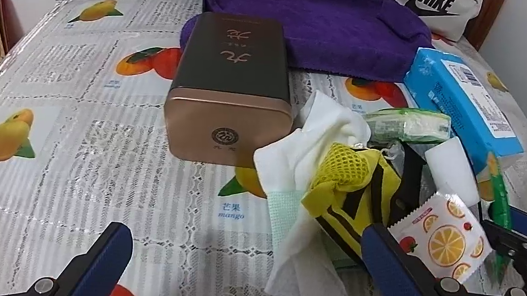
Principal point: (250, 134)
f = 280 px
<question>Express the location of the orange-print sachet relative to the camera as a 3D vector in inches, with the axes being x right, y up, z forward.</question>
<answer>4.8, -2.2, 5.5</answer>
<question>If the camera's axes are x right, y up, z forward, what are the coordinates of the white sponge relative to the camera, in inches?</question>
<answer>5.5, -0.6, 6.2</answer>
